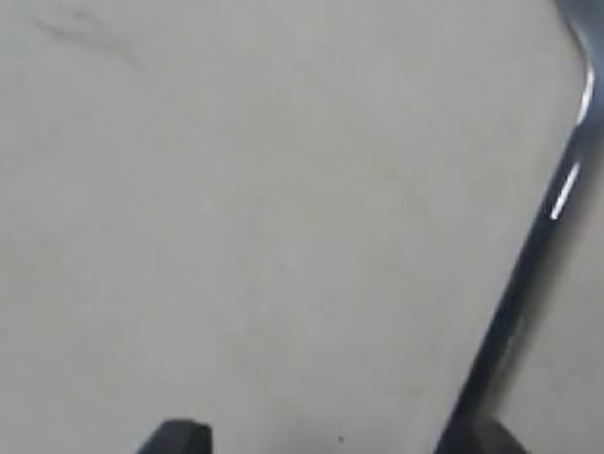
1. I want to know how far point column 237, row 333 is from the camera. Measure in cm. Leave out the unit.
13.0
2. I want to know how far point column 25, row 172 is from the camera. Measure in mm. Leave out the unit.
129
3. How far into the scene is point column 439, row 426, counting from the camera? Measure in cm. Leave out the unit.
13.0
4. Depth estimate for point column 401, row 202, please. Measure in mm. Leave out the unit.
125
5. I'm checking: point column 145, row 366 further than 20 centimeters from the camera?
No.
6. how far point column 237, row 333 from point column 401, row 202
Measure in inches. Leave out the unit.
1.1
